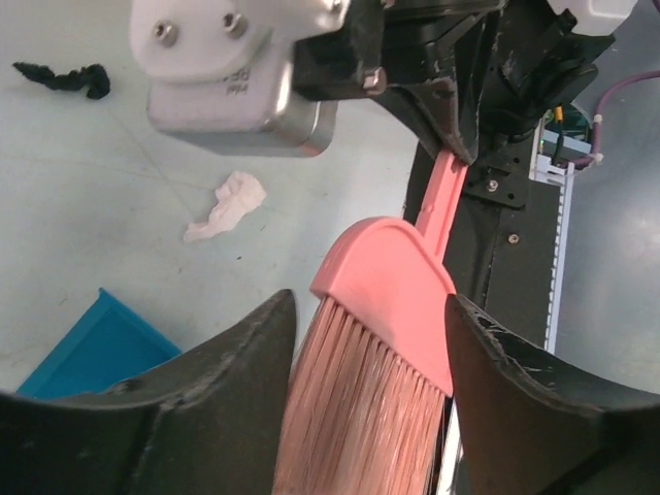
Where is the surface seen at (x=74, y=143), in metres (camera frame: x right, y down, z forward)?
(-0.223, -0.091, 0.411)

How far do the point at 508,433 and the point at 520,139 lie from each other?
398 mm

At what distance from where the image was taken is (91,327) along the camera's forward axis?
35.9cm

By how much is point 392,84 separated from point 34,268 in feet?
1.148

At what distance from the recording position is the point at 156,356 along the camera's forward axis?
35.5 cm

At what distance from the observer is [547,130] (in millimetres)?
434

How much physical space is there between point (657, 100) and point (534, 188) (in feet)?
0.666

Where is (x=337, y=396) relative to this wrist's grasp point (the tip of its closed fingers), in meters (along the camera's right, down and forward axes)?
(-0.010, 0.035, 0.009)

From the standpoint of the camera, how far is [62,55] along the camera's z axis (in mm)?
439

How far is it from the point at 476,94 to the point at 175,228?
0.903 ft

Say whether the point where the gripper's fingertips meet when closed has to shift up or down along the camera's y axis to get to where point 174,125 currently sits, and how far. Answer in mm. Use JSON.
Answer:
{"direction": "up", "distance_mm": 46}

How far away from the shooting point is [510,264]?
0.386 metres

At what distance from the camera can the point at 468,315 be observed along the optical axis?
0.112 m

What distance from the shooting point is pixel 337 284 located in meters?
0.154

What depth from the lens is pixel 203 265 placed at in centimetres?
38.0

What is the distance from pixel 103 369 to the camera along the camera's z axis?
351 millimetres

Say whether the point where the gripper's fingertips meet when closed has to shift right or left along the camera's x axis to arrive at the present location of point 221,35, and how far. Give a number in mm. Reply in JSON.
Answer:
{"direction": "left", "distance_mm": 35}

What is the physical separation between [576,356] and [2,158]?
0.522 metres

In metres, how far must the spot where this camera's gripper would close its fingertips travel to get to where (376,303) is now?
0.026

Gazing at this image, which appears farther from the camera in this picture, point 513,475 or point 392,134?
point 392,134

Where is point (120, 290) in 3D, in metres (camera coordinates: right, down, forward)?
(-0.167, 0.034, 0.371)

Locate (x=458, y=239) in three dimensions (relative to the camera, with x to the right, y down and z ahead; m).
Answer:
(0.117, -0.007, 0.395)

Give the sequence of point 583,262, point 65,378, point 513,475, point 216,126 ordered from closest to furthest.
point 513,475
point 216,126
point 65,378
point 583,262

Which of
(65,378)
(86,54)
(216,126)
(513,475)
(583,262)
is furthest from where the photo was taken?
(86,54)

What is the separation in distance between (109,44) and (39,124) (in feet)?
0.333

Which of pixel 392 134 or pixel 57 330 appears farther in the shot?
pixel 392 134

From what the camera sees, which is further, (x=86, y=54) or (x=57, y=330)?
(x=86, y=54)
